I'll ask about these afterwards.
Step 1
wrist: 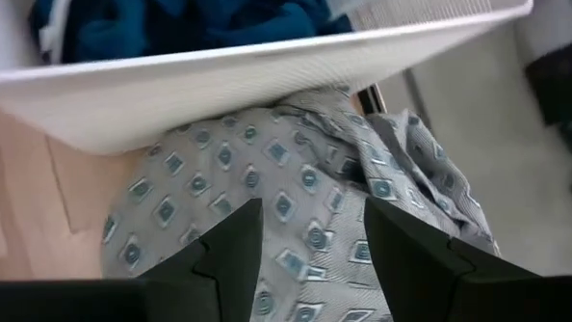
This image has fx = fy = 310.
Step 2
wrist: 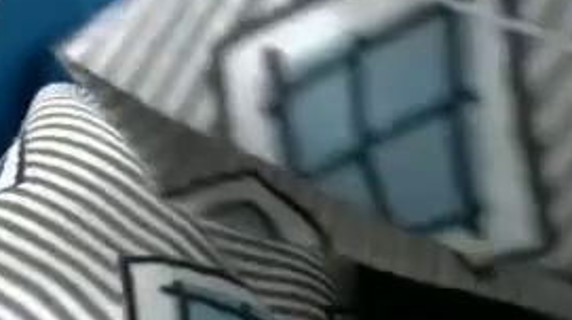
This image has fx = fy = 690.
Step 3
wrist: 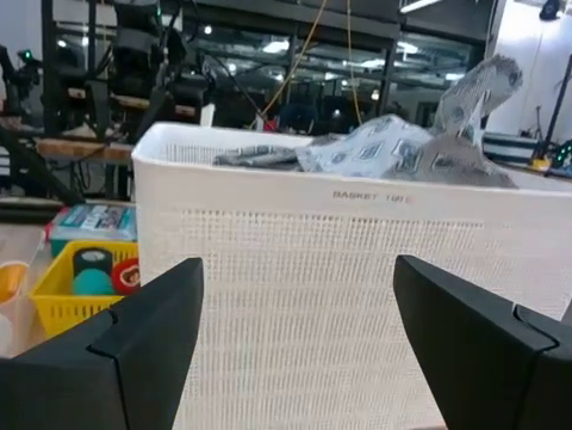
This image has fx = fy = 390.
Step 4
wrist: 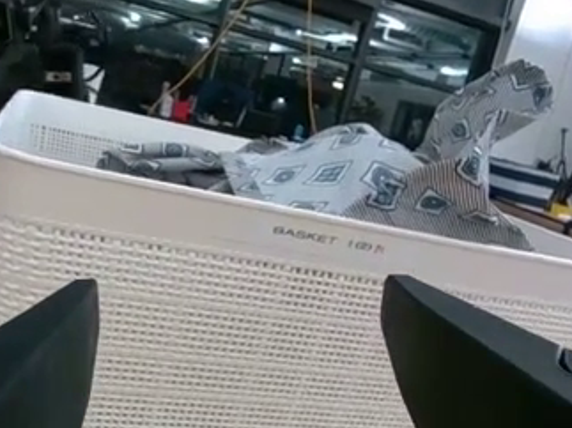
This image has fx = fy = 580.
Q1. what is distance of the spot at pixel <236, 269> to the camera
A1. around 240 mm

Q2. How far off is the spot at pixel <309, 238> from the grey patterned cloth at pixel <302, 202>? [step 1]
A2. around 24 mm

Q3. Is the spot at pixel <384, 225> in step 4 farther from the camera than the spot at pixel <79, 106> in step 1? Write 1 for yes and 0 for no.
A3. 1

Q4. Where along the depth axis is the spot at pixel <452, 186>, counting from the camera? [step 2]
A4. around 55 mm

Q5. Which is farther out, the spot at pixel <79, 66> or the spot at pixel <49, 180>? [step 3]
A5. the spot at pixel <49, 180>

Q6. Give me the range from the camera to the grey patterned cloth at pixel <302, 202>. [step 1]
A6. around 205 mm

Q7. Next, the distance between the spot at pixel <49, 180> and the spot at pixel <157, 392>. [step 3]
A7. around 703 mm

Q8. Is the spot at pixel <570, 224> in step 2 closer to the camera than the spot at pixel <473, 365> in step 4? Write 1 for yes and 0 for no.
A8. 1

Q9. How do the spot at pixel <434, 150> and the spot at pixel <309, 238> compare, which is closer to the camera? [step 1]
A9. the spot at pixel <309, 238>

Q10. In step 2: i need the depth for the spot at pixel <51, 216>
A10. around 63 mm

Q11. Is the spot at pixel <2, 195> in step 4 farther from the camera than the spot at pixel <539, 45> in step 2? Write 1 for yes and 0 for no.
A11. 1

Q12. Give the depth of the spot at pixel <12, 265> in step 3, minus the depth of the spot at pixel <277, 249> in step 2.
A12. 356 mm

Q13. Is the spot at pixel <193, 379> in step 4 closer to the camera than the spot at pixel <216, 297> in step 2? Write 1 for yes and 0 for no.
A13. 0

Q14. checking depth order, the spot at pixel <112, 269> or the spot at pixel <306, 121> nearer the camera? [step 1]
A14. the spot at pixel <112, 269>

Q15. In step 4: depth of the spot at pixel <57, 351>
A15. around 77 mm

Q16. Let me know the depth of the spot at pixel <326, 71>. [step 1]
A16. around 214 mm

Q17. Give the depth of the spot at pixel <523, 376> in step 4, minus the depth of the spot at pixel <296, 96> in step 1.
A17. -184 mm

